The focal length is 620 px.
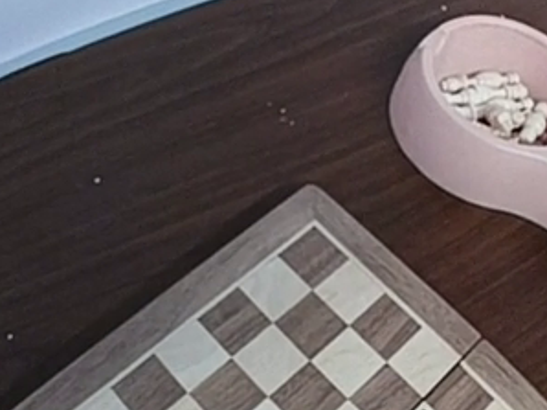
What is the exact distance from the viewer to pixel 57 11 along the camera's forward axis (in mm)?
483

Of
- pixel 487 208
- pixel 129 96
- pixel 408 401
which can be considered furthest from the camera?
pixel 129 96

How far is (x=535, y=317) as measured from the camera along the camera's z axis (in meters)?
0.376

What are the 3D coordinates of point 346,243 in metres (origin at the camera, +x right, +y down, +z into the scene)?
(0.044, 0.023, 0.369)

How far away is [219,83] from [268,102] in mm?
42

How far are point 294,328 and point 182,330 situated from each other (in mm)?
62

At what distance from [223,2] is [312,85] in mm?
123

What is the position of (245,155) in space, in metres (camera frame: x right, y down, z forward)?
(-0.020, -0.035, 0.432)

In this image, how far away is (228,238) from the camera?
0.397 metres

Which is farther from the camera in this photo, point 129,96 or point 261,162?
point 129,96

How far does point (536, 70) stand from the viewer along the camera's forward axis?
0.458 m

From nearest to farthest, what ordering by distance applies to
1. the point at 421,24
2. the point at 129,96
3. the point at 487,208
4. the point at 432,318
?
1. the point at 432,318
2. the point at 487,208
3. the point at 129,96
4. the point at 421,24

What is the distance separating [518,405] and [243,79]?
30.5cm

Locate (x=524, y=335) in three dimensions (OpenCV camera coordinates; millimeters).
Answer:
(161, 82, 368)

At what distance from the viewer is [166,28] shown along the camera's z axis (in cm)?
50.2

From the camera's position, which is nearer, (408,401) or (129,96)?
(408,401)

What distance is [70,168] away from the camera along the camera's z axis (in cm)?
42.1

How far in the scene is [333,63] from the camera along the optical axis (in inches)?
19.12

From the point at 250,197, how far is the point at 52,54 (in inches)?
8.61

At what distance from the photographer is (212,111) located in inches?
17.86

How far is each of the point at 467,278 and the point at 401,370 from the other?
9.4cm

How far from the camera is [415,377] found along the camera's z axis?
0.326m
